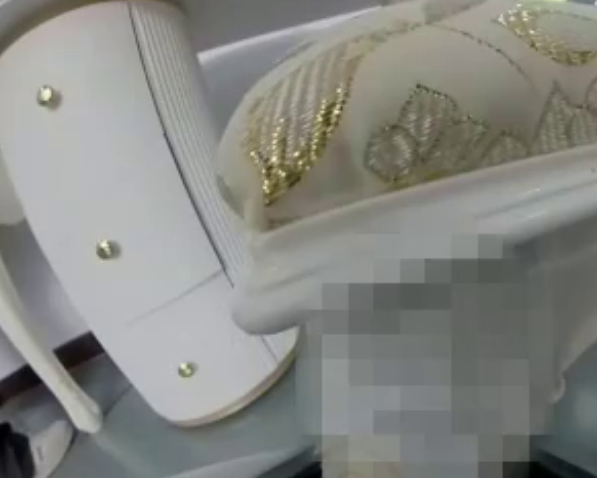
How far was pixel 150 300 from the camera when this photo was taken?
0.486 metres

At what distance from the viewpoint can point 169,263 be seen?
48.6cm

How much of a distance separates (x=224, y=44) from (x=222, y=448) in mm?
927

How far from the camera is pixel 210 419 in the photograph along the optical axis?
0.531 meters

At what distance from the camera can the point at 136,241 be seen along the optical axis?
46.5 cm

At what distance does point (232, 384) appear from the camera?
0.532 metres

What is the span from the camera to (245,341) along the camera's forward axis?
0.541 m

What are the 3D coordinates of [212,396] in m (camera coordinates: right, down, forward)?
(-0.167, 0.271, 0.530)

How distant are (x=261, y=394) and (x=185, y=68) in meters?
0.566

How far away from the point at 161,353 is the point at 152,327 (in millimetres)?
51

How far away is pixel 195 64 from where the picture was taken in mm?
541

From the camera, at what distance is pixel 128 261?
46.5 centimetres

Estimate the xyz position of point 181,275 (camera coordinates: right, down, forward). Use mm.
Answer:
(-181, 52, 496)

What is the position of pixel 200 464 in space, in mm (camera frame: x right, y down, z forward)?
(-189, 357, 453)

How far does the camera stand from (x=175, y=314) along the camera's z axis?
0.501m

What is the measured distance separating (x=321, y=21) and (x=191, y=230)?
0.700 m

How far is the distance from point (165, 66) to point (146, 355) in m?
0.448
